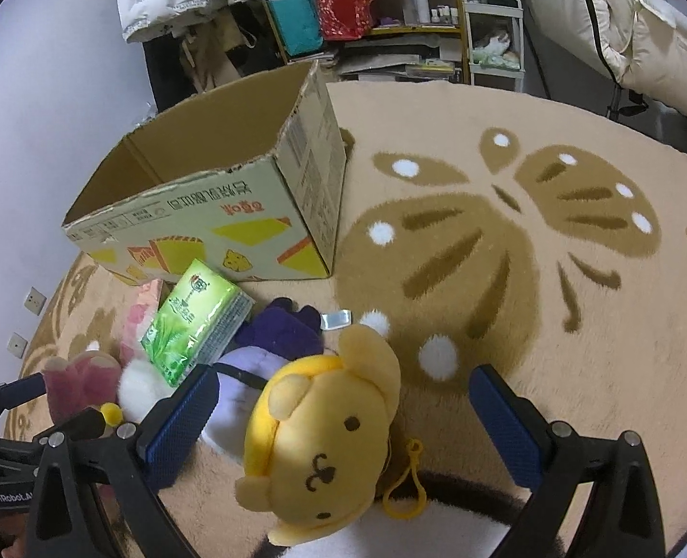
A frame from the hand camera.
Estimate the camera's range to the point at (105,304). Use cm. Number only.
26.6
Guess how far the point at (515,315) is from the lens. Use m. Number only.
0.167
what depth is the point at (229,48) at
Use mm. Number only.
833
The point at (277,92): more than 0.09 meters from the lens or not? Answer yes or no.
Yes.
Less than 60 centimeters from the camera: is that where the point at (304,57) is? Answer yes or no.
No.
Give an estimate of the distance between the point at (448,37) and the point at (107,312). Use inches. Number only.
46.9
